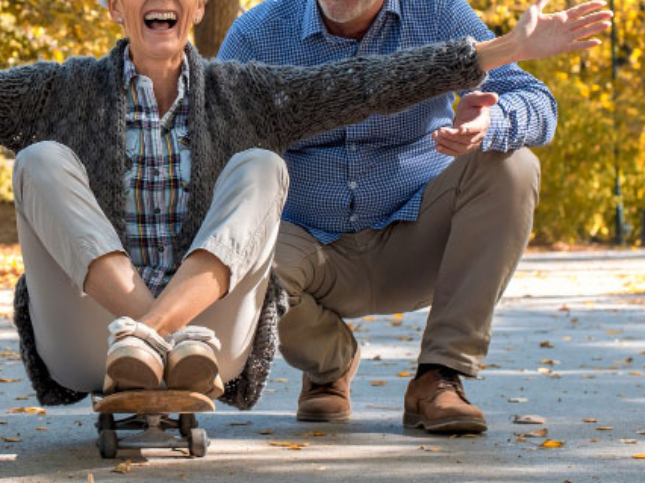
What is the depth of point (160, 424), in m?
5.24
